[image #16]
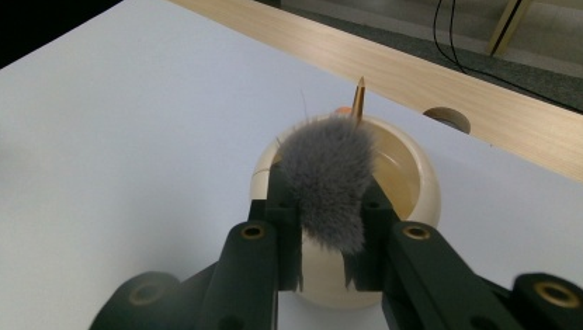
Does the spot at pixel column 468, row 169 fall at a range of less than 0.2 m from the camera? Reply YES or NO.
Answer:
NO
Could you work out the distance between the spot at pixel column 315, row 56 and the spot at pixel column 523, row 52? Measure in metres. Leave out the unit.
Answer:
1.338
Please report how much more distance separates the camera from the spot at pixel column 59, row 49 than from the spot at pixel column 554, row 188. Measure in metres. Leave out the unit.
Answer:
0.199
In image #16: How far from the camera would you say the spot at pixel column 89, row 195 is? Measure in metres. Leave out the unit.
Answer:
0.293
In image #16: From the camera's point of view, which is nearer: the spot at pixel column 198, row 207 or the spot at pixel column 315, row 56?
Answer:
spot at pixel column 198, row 207
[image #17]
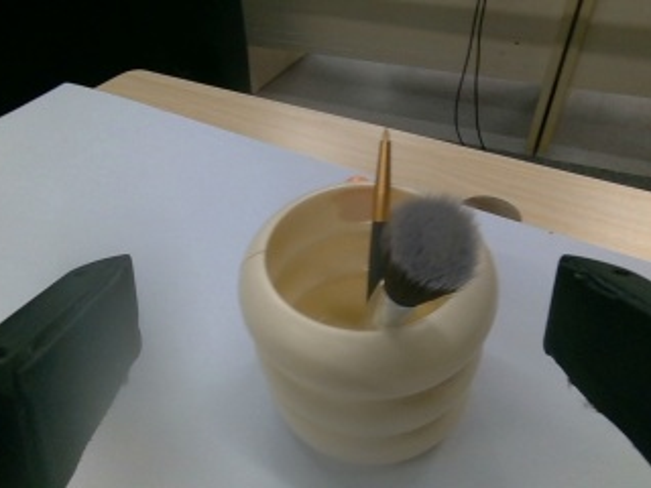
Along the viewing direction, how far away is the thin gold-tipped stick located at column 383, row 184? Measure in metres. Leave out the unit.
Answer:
0.197
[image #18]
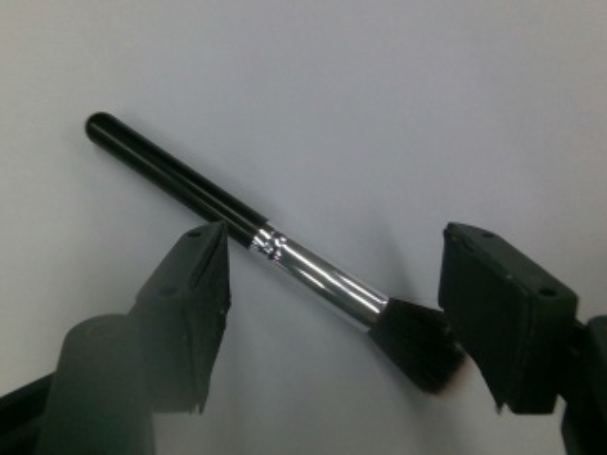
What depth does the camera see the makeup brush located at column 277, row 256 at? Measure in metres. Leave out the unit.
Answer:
0.133
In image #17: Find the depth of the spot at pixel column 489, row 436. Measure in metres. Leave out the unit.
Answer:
0.217
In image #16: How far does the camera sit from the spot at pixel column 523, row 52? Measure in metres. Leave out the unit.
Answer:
1.290
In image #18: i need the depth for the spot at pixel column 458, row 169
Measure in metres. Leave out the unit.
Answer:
0.144
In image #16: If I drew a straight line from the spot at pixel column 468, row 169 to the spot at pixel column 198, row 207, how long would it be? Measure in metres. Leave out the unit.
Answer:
0.240
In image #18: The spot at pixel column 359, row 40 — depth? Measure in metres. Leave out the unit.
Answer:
0.151
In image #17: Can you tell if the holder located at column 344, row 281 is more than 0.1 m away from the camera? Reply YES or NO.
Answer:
YES
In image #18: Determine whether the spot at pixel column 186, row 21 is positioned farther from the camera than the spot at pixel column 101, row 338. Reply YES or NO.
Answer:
YES
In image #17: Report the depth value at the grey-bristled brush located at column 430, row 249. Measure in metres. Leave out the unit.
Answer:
0.110
